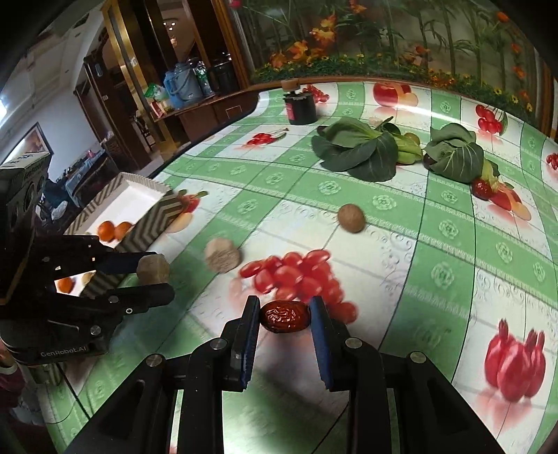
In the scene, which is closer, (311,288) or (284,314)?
(284,314)

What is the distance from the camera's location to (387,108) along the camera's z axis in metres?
0.306

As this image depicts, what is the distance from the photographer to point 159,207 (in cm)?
21.7

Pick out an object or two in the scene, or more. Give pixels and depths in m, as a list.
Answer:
- wrinkled red date [286,315]: 0.112 m
- tray [153,212]: 0.212 m

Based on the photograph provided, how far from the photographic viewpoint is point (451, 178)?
0.182m

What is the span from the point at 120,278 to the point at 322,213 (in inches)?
9.19

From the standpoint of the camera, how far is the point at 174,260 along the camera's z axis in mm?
198

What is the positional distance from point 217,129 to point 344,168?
361mm

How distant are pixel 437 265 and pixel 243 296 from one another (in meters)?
0.149

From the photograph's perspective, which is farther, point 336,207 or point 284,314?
point 336,207

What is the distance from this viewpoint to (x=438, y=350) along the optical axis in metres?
0.096

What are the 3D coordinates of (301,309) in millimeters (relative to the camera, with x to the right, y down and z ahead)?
(11, 34, 114)

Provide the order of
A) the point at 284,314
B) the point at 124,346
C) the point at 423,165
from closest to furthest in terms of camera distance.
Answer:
the point at 284,314, the point at 124,346, the point at 423,165

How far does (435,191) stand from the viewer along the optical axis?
0.582 feet

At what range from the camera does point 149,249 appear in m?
0.221

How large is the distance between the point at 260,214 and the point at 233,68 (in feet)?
4.436

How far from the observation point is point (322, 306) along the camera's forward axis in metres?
0.107

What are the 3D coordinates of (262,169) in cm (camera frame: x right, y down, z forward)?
(-2.4, -10.2, 26.5)
